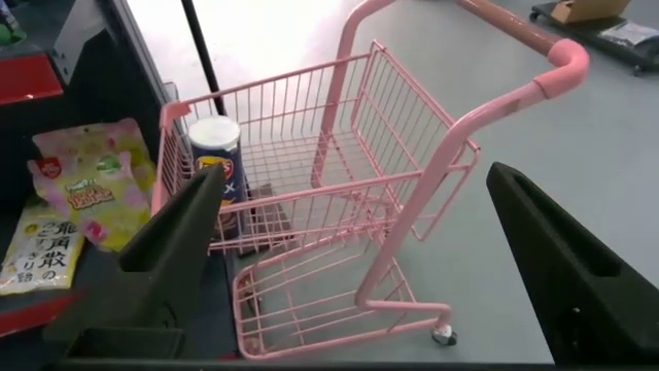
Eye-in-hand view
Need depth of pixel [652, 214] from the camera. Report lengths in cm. The camera is 147.3cm from pixel [652, 214].
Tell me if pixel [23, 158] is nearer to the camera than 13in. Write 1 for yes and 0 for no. 0
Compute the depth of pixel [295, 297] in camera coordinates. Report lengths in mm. I'd estimate 1109mm.
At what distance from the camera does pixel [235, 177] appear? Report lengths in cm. Its depth is about 49.1cm.
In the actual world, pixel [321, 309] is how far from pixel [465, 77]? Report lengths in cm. It comes to 188.6cm.
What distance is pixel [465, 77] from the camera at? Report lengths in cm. Roughly 225.4cm.
